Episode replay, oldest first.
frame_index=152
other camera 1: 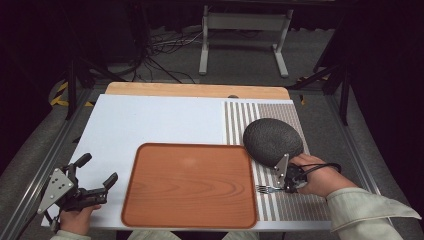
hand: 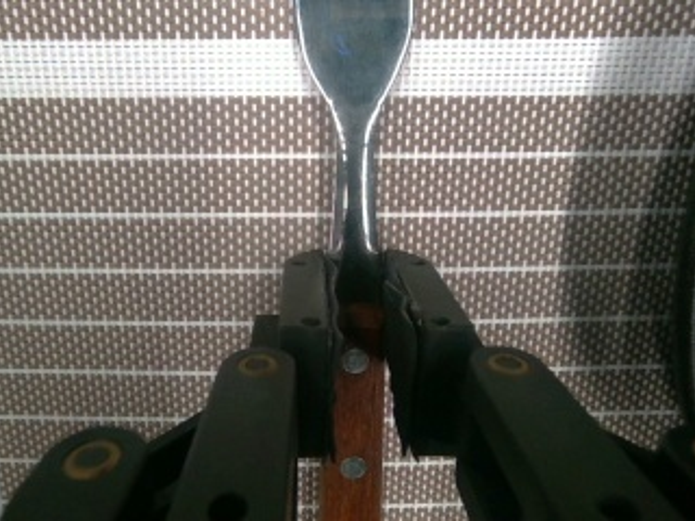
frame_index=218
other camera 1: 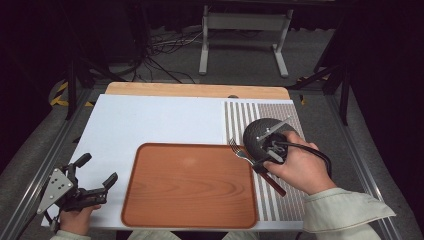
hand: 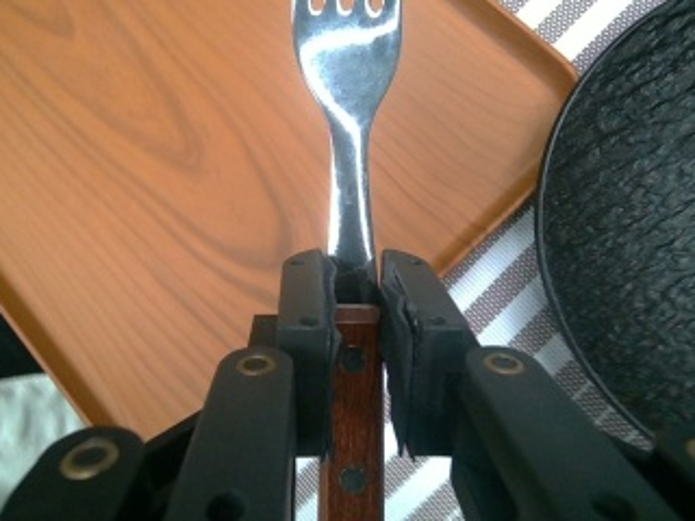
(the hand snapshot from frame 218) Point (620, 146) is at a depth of 20 centimetres.
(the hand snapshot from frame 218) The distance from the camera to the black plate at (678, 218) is 20 centimetres.
